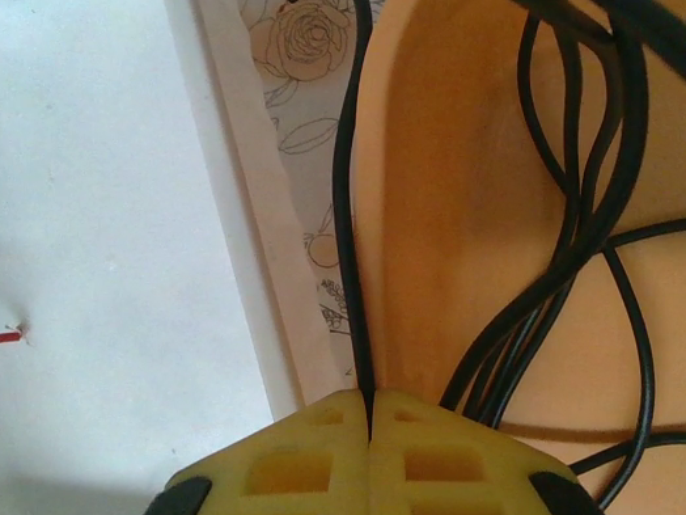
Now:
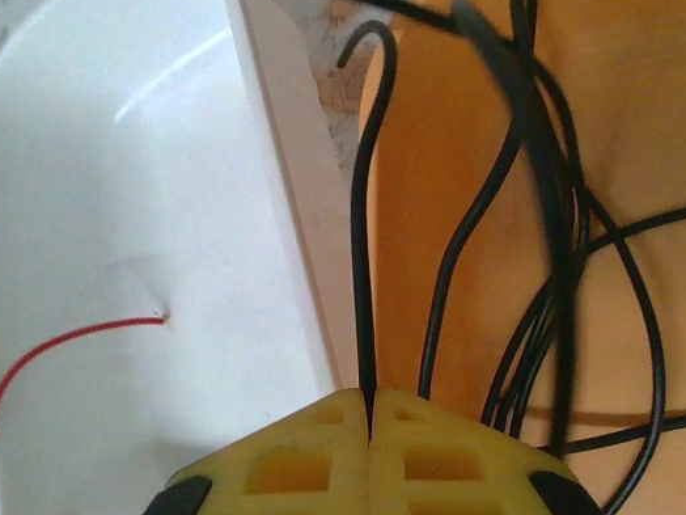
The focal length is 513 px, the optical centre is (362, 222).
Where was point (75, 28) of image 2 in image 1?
out of view
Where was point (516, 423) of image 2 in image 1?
hidden
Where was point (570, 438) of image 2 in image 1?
hidden
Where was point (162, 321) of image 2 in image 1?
[18, 336]
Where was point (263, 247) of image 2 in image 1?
[167, 244]
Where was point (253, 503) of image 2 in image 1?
on the gripper
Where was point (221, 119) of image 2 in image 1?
[99, 59]
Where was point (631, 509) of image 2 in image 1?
out of view
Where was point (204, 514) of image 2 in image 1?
on the gripper
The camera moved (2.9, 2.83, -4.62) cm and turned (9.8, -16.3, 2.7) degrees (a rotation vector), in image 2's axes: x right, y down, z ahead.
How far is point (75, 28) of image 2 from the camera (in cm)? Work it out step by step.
In image 1: out of view, so can't triangulate
Depth ≈ 23.0 cm
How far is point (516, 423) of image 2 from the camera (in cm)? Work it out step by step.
In image 1: hidden, so can't triangulate
Depth ≈ 16.0 cm
